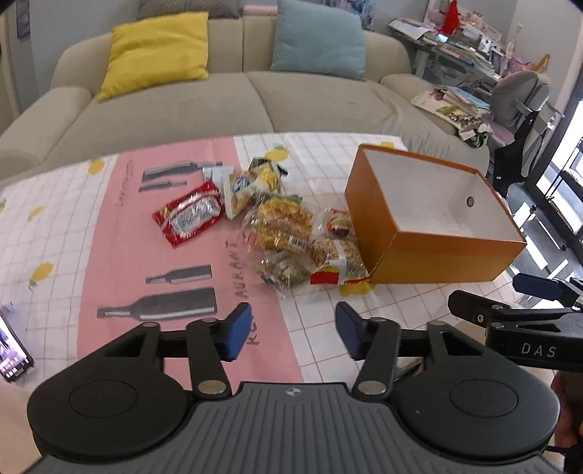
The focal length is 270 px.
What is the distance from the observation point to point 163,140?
59.7 centimetres

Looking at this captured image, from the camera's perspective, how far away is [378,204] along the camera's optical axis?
366mm

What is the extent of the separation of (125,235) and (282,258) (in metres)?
0.268

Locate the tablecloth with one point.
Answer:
[55,233]

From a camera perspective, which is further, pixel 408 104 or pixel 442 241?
pixel 408 104

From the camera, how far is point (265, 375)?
0.957 ft

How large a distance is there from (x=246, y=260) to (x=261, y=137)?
1.230ft

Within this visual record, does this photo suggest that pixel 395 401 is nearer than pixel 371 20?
Yes

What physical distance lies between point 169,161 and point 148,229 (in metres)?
0.203

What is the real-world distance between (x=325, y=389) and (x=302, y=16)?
4.476 ft

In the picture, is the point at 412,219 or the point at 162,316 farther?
the point at 412,219

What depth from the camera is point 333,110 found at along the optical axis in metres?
0.788

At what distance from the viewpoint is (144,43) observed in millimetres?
736

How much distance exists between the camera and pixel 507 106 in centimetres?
91.1

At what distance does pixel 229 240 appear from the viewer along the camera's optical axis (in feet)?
1.352

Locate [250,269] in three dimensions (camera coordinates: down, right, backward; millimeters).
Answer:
(37, -62, -384)

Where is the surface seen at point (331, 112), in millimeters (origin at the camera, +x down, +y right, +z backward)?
(-414, 120, -779)

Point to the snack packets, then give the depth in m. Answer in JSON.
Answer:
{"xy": [281, 226], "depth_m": 0.384}

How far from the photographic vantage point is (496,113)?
0.967m
